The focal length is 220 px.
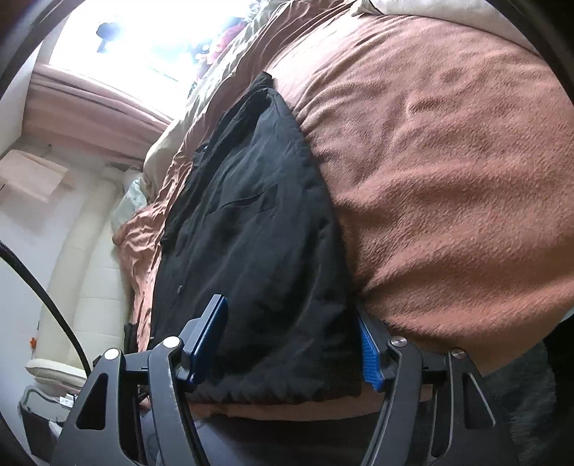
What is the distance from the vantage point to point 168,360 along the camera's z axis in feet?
0.21

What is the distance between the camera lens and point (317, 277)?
12.2 cm

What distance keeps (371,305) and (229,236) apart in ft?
0.55

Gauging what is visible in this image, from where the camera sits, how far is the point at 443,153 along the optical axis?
93 mm

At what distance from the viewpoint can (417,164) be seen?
10.5 cm

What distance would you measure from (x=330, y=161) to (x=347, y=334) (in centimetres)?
12.6

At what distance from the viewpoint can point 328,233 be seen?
0.13 m

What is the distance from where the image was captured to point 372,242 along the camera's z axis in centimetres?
12.2

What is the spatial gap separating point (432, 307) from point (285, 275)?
3.42 inches

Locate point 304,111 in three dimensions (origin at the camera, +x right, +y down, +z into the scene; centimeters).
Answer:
(2.3, -15.2, 22.3)

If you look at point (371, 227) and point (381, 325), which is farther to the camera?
point (371, 227)

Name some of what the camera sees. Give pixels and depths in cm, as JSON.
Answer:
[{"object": "rust-brown blanket", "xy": [448, 179], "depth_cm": 8.8}]

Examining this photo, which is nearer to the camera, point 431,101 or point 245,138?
point 431,101

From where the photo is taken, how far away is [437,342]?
0.08 m

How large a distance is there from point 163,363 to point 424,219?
0.13 metres

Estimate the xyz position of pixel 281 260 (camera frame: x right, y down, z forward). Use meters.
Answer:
(-0.002, 0.010, 0.144)

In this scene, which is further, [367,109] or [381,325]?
[367,109]

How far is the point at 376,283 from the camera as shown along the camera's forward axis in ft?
0.35
